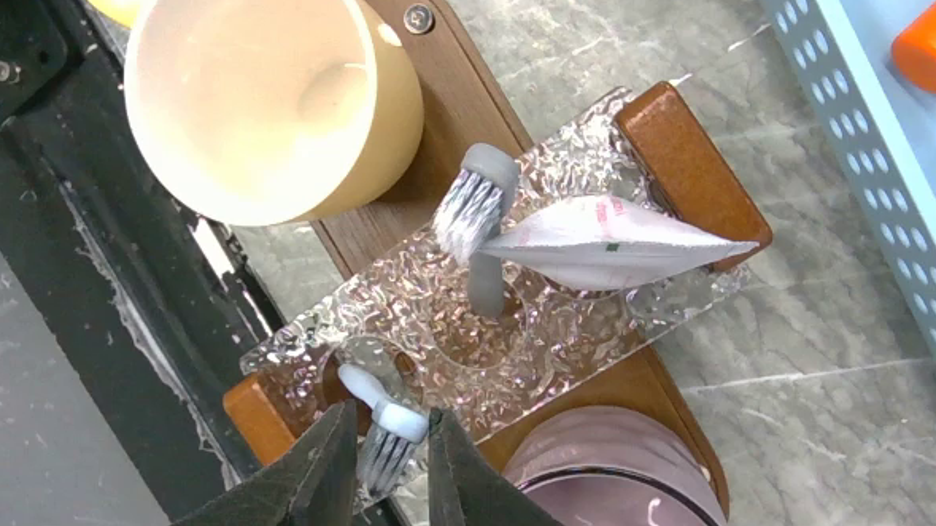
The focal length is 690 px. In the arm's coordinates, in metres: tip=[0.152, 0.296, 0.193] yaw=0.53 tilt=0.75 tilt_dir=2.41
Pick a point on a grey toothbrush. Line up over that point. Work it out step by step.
Grey toothbrush: at (480, 196)
Where the gripper would land: (477, 342)
Gap right in the image ≈ 0.022 m
Gap up in the image ≈ 0.046 m
Image right, in the arm's axes = (cos(yaw), sin(yaw)) = (cos(0.53), sin(0.53)) = (0.863, 0.506)
Image up, in the arm's axes = (-sin(yaw), cos(yaw)) = (-0.506, 0.863)
Move = gap right × image right + gap up × image up = 0.022 × (0.863, 0.506) + 0.046 × (-0.506, 0.863) = (-0.004, 0.051) m
Target = tip + move = (0.152, 0.296) + (-0.004, 0.051) = (0.148, 0.347) m
Distance to move = √((-0.004)² + 0.051²) = 0.051 m
Lined up before the move (within 0.02 m)? 0.051 ≥ 0.02, so no
